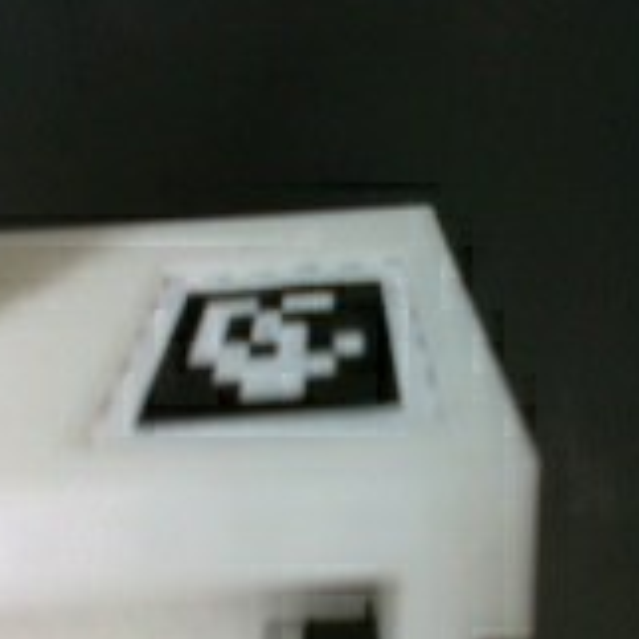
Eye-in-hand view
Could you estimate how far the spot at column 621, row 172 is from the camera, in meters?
0.129 meters

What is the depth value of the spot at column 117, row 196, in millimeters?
129 millimeters

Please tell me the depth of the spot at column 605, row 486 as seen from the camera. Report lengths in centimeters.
14.3 centimeters

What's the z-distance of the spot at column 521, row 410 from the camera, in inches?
5.5 inches

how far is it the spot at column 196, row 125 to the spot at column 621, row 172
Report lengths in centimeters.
8.8 centimeters

